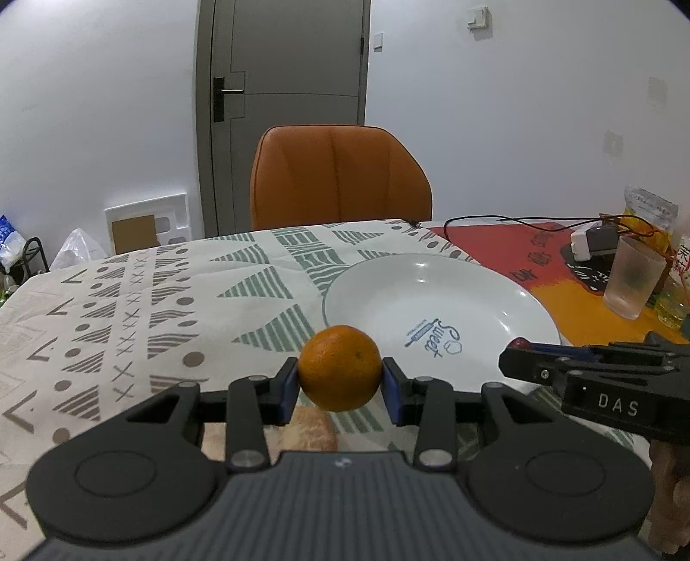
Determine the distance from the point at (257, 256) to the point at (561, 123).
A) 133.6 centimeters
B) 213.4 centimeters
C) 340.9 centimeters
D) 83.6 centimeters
D
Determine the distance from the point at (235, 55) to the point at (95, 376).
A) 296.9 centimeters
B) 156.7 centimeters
B
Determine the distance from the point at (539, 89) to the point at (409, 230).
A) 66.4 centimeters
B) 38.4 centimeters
A
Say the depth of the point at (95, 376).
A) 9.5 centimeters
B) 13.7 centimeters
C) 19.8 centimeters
C
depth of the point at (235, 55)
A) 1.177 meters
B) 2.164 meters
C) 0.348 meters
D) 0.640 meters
A
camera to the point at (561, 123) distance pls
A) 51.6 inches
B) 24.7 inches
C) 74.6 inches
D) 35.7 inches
B
